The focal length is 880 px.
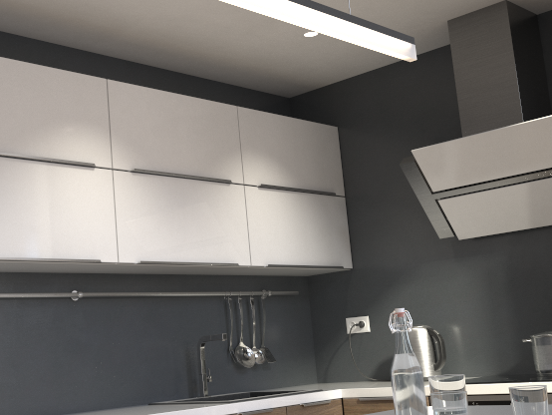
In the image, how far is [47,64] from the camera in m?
3.90

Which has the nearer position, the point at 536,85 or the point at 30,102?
the point at 30,102

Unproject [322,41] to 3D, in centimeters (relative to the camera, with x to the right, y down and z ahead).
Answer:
(22, -80, 432)

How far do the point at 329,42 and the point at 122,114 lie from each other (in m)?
1.16

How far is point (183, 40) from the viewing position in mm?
4096

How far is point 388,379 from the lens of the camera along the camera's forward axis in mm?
4681

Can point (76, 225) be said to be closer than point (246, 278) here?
Yes

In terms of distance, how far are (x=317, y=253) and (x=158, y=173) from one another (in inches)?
45.0

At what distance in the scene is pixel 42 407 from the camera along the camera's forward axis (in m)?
3.57

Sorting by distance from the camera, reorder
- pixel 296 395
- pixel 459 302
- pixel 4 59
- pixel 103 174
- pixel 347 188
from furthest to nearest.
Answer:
pixel 347 188 > pixel 459 302 > pixel 296 395 > pixel 103 174 > pixel 4 59

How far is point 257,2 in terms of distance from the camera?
1.84 meters

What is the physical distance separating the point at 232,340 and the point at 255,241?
57cm

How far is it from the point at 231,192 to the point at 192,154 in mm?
291

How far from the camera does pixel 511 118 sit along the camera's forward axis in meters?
4.00

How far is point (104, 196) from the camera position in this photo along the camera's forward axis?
3608mm

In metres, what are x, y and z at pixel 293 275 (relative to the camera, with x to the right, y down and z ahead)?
(0.09, 0.38, 4.96)

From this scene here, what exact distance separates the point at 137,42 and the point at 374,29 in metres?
2.10

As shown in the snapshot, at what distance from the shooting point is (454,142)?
4.06 metres

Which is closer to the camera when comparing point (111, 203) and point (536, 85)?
point (111, 203)

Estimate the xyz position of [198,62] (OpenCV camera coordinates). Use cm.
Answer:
(-39, -73, 443)

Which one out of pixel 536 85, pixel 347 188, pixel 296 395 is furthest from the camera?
pixel 347 188

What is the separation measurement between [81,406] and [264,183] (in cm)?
143

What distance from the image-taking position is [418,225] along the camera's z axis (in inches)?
182
